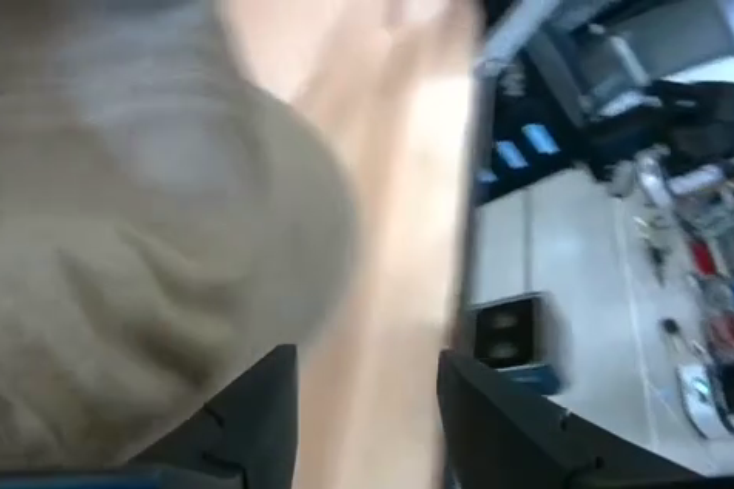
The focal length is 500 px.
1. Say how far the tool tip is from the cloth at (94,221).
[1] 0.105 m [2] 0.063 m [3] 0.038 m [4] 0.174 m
[1] 0.105 m
